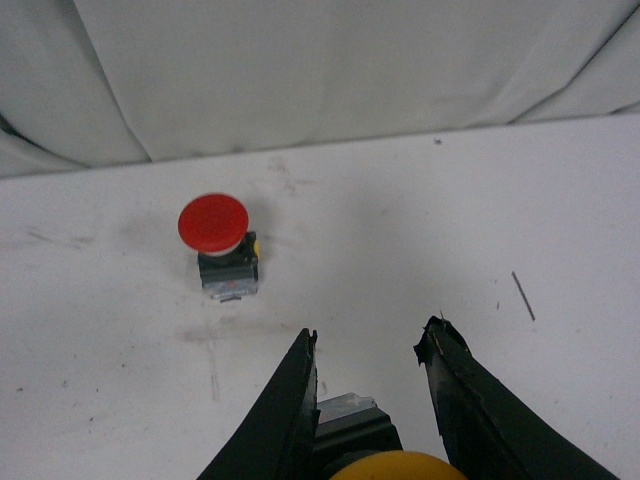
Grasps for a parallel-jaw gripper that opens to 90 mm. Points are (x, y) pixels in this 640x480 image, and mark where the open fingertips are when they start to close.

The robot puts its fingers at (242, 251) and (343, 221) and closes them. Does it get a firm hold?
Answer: No

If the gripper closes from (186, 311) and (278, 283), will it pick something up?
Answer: No

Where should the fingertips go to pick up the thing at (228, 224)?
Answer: [[172, 262], [268, 231]]

